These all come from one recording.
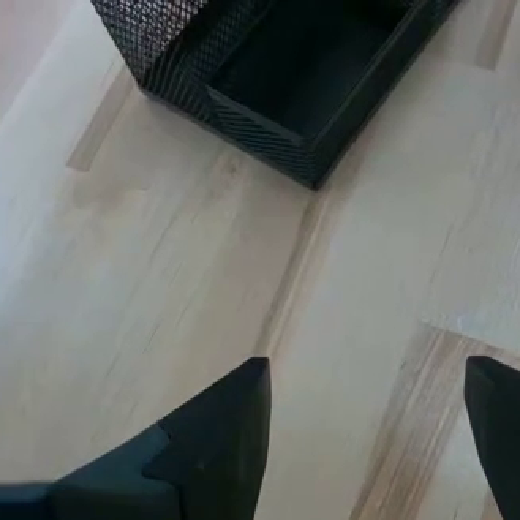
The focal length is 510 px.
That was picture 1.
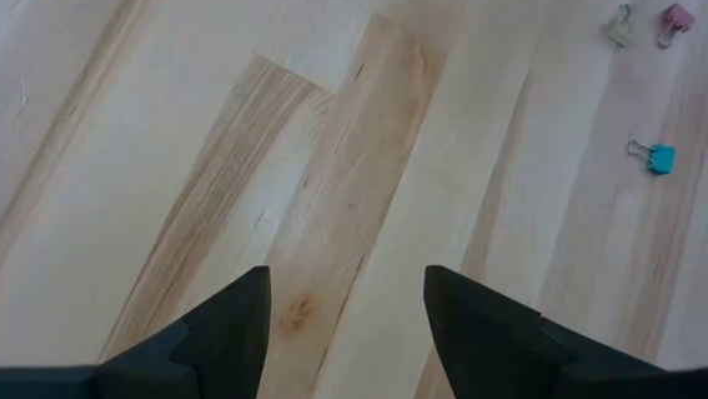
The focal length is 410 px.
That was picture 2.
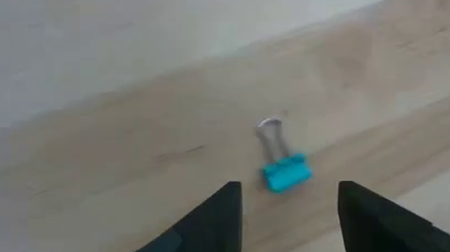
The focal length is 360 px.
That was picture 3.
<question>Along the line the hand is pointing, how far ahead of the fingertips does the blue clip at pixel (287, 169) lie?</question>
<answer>0.017 m</answer>
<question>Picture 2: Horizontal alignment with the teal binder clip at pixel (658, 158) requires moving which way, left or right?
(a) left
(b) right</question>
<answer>(b)</answer>
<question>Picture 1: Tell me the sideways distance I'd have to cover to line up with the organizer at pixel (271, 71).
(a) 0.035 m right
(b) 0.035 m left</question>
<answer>(b)</answer>
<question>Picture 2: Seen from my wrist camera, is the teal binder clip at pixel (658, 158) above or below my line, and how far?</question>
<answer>0.008 m up</answer>
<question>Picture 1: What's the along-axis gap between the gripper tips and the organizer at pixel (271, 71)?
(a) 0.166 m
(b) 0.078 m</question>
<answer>(a)</answer>
